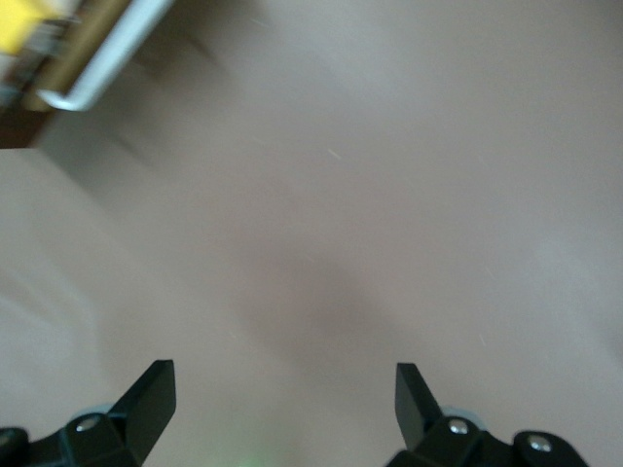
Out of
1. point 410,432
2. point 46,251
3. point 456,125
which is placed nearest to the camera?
point 410,432

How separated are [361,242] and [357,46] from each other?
25.3 cm

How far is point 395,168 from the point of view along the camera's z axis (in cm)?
49.7

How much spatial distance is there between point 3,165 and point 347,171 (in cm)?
50.0

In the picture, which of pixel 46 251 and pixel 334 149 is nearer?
pixel 334 149

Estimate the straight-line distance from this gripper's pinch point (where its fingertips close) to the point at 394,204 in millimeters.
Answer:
377

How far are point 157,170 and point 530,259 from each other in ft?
1.729

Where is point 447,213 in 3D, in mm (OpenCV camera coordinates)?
(178, -29, 503)

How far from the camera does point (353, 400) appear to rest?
576mm

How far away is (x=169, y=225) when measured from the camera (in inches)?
21.39

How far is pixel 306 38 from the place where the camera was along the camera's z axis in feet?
1.551

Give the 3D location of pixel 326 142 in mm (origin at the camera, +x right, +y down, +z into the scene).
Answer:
(17, -122, 498)

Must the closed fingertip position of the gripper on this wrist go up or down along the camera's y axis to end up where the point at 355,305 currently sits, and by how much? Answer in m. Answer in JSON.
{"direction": "down", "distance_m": 0.041}

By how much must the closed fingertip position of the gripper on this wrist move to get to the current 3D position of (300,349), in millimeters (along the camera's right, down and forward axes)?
(-10, 113, 403)

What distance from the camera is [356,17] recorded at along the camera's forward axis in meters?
0.462

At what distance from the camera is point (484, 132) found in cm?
47.7

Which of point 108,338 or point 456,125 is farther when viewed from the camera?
point 108,338

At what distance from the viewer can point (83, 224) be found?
0.555m

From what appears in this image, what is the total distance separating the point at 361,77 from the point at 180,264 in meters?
0.363

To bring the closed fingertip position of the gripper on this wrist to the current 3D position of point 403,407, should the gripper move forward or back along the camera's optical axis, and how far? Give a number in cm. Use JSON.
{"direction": "back", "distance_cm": 2.6}

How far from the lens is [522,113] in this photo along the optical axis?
0.468m

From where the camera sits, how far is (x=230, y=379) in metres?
0.589

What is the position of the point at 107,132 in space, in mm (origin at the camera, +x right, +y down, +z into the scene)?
(-288, -143, 522)

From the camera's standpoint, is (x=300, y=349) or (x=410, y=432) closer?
(x=410, y=432)

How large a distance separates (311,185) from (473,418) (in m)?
0.425

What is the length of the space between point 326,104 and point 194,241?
0.876 feet

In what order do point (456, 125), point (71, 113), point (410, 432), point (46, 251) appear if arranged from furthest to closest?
point (46, 251) > point (71, 113) > point (456, 125) > point (410, 432)
